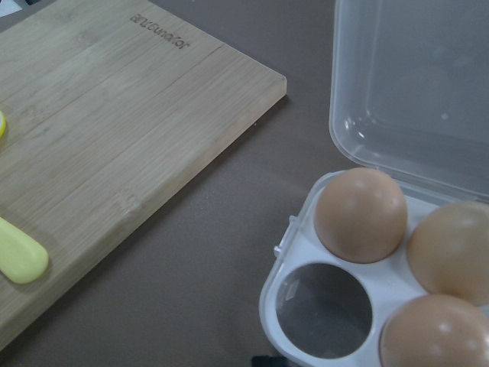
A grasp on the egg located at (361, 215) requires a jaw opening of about 1.6 inches.
